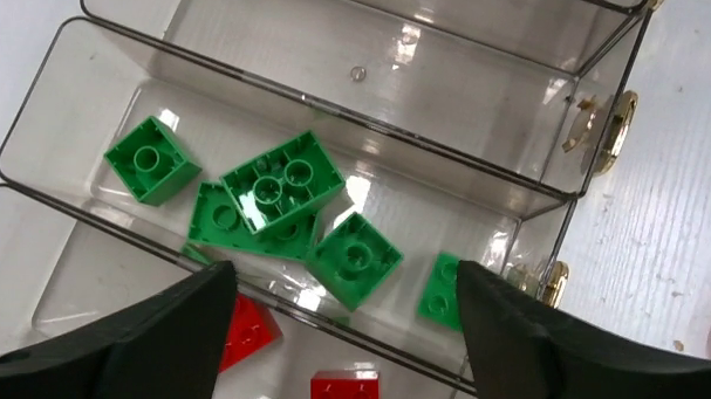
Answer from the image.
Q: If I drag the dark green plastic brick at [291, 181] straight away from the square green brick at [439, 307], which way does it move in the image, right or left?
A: Left
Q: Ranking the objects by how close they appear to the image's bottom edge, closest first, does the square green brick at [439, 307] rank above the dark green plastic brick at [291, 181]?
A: Yes
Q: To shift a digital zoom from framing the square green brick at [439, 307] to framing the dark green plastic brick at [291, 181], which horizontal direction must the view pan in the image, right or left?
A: Left
